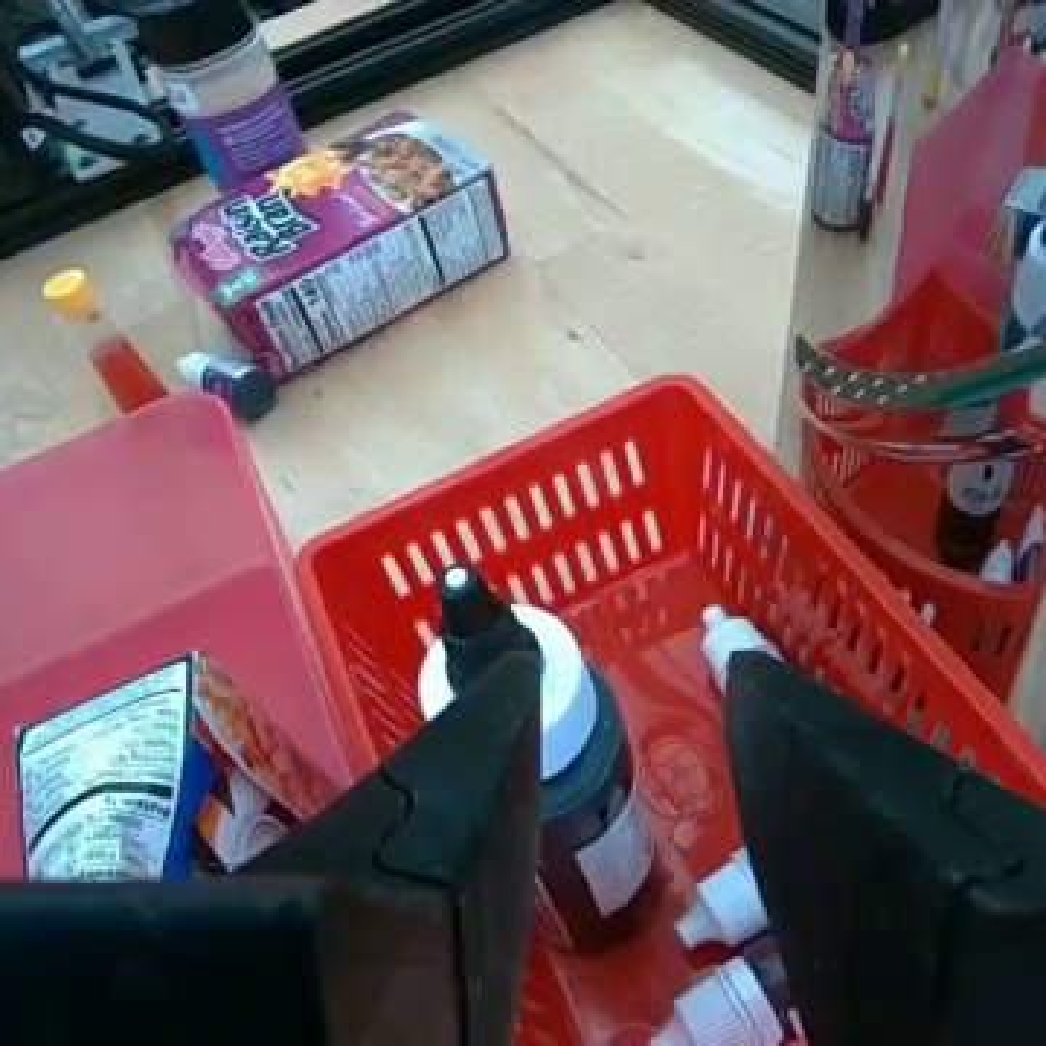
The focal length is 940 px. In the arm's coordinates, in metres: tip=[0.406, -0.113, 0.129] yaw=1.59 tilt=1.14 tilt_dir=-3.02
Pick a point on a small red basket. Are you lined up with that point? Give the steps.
Small red basket: pixel (565, 568)
Going straight down, the gripper lands at: (706, 987)
Gap right in the image ≈ -0.026 m
Gap up in the image ≈ 0.116 m
Image right, in the arm's axes = (cos(yaw), sin(yaw)) = (cos(1.59), sin(1.59)) = (-0.019, 1.000)
Image up, in the arm's axes = (-sin(yaw), cos(yaw)) = (-1.000, -0.019)
Move = gap right · image right + gap up · image up = -0.026 · (-0.019, 1.000) + 0.116 · (-1.000, -0.019) = (-0.116, -0.028) m
New position = tip + move = (0.406, -0.113) + (-0.116, -0.028) = (0.290, -0.141) m
Distance to move = √((-0.116)² + (-0.028)²) = 0.119 m
Lined up (within 0.02 m)? 0.119 ≥ 0.02, so no
